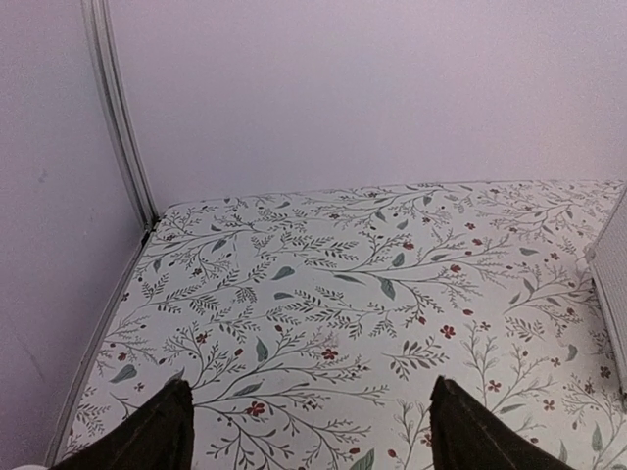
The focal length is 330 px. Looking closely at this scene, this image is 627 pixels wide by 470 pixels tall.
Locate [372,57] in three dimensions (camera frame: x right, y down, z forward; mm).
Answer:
(95, -266, 458)

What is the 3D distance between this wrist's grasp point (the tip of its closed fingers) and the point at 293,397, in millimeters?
211

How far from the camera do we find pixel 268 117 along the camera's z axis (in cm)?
51.0

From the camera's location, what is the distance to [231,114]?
1.647 ft

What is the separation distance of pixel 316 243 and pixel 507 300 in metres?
0.265

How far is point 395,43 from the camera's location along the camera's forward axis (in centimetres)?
44.6

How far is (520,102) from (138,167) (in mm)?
699

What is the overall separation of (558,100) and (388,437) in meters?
0.647

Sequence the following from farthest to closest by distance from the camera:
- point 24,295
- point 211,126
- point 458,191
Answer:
point 458,191 > point 211,126 > point 24,295

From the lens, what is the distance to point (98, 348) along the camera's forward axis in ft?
1.058

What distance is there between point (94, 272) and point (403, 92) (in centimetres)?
55.1

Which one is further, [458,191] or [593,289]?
[458,191]

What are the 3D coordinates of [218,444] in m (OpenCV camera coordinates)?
(-0.079, 0.183, 0.240)

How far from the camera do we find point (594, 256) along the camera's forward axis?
1.024 ft

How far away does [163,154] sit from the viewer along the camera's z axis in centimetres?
53.2

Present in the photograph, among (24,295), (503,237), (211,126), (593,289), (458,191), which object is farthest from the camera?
(458,191)

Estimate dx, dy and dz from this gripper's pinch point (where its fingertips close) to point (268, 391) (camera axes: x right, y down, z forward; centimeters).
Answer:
(-3.9, 9.7, 19.1)

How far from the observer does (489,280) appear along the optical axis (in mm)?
379

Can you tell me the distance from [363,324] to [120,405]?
269mm

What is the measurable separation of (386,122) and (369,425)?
0.446 metres

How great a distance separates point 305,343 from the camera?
0.328 m

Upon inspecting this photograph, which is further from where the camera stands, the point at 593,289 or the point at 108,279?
the point at 108,279

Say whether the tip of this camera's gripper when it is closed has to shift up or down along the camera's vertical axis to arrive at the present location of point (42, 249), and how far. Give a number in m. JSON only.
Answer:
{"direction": "up", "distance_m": 0.030}

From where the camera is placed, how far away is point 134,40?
0.412m

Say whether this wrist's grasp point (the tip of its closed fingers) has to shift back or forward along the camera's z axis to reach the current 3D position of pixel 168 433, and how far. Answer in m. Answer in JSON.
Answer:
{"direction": "back", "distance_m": 0.019}

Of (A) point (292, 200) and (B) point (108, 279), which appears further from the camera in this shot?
(A) point (292, 200)

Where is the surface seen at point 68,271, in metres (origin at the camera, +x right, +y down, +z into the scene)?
(-0.318, 0.054, 0.357)
